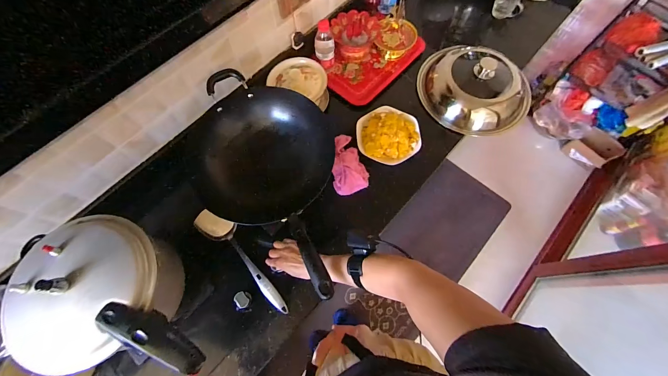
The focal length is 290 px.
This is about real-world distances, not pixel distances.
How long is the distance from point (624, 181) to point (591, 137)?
0.995ft

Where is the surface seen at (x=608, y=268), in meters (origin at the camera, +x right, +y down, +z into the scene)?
(1.343, 0.392, 1.393)

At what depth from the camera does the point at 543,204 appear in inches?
71.27

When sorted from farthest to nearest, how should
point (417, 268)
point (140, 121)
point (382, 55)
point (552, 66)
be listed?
point (552, 66), point (382, 55), point (140, 121), point (417, 268)

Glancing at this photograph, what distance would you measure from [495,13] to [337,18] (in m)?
0.646

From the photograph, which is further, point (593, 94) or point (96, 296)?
point (593, 94)

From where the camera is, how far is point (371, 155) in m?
0.851

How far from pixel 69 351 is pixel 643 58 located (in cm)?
221.5

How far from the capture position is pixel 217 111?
74.4cm

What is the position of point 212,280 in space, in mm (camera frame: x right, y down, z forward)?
(-314, 239, 733)

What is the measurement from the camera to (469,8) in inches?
51.83

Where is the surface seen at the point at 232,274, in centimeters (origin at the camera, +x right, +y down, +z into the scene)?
(-26.7, 22.7, 75.0)

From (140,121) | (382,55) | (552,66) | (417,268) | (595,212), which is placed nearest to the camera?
(417,268)

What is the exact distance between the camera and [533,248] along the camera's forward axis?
66.34 inches

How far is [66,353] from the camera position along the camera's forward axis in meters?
0.470

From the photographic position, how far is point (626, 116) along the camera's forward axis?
1.524m

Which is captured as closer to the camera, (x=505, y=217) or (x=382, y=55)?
(x=382, y=55)

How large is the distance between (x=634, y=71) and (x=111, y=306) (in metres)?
2.431

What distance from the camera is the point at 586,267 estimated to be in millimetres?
1499

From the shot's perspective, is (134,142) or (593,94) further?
(593,94)

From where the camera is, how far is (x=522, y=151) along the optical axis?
188.4 centimetres

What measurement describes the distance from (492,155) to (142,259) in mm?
2020

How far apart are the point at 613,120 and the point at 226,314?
7.116 feet
